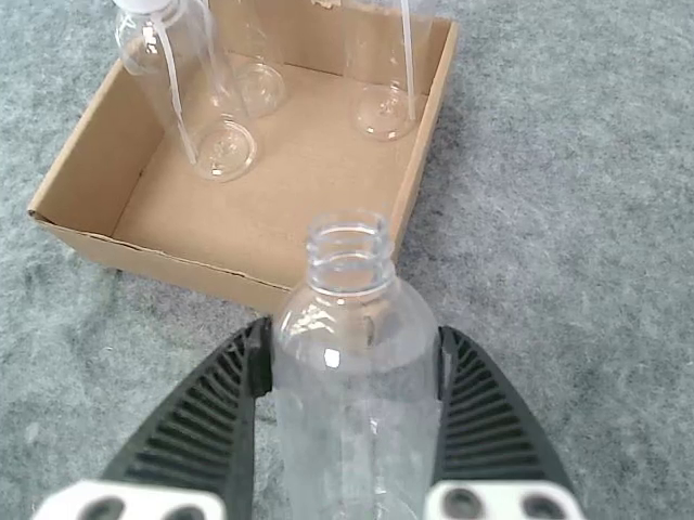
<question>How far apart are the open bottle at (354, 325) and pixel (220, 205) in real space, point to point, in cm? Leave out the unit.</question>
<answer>16.0</answer>
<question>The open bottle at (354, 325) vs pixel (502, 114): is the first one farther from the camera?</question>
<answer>no</answer>
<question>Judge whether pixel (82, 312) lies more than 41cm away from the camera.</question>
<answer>no</answer>
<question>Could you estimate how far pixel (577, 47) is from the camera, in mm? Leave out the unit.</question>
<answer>311</answer>
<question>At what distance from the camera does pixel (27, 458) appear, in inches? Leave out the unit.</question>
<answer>8.4</answer>
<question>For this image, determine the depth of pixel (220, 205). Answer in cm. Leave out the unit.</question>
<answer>26.5</answer>
